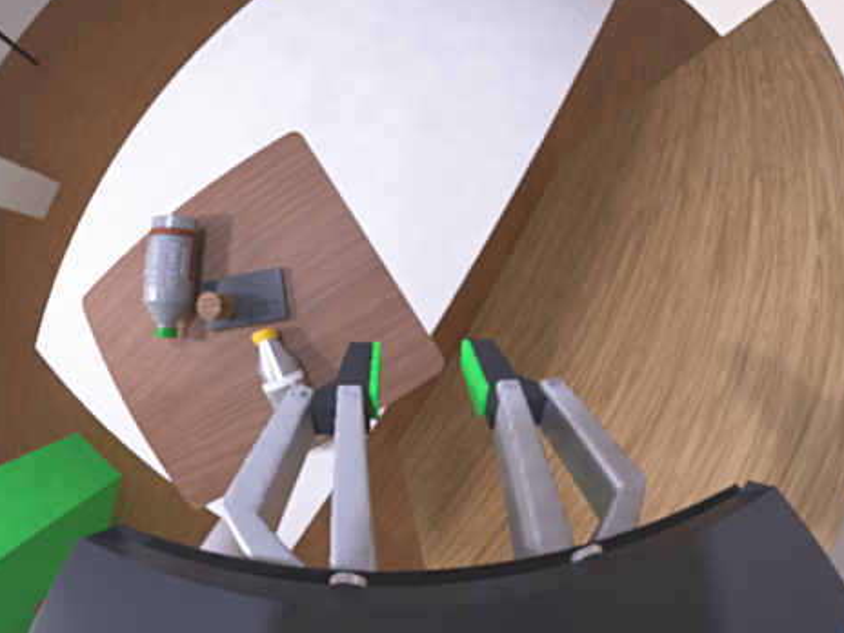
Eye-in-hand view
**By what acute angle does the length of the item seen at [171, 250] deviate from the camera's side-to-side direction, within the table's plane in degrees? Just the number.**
87

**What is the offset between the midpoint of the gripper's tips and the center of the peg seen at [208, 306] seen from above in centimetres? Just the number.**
21.0

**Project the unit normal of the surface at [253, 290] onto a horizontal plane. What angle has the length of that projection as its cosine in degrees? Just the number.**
90

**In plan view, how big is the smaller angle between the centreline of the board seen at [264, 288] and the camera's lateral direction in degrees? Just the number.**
9

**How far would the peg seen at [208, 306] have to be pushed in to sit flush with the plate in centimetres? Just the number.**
4.5

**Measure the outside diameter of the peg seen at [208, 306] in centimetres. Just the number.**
3.2

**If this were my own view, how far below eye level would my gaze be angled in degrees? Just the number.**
82

